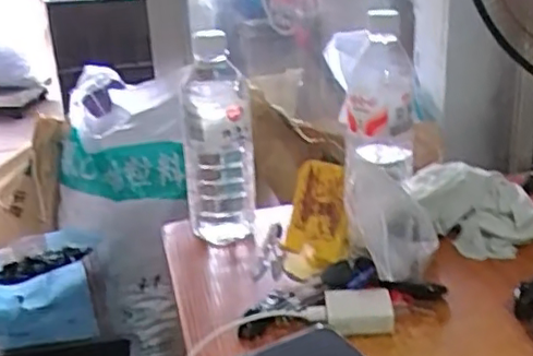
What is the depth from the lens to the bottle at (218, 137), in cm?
68.2
